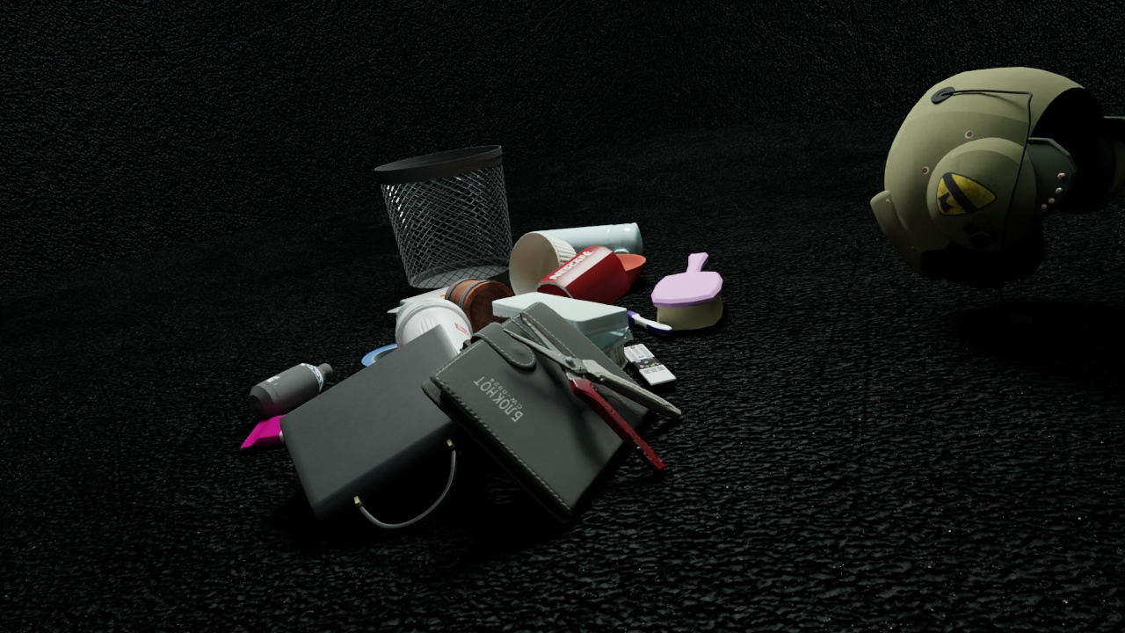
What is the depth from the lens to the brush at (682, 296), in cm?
111.3
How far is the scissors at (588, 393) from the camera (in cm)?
73.5
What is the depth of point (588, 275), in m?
1.07
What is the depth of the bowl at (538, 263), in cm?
123.3
